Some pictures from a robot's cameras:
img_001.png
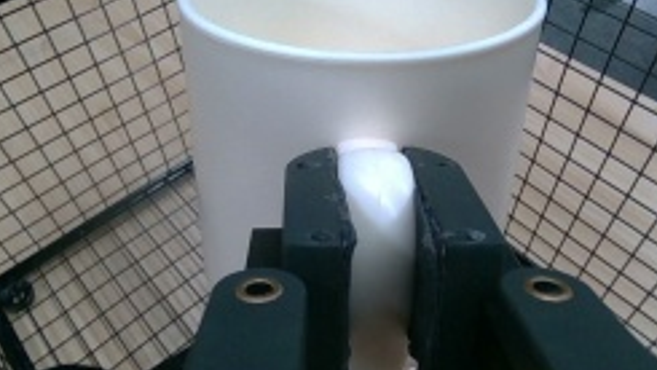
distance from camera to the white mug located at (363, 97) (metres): 0.09
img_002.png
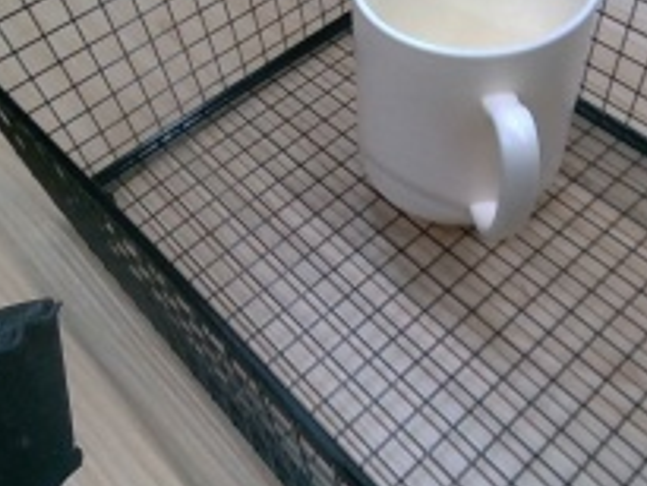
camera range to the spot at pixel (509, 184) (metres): 0.21
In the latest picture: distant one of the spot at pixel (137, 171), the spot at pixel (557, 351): spot at pixel (137, 171)
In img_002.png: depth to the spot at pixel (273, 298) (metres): 0.27
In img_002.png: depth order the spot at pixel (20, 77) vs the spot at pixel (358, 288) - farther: spot at pixel (20, 77)
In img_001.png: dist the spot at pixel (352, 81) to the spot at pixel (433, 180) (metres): 0.02
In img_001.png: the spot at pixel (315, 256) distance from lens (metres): 0.07
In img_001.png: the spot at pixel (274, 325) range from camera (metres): 0.06
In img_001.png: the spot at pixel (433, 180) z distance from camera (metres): 0.09
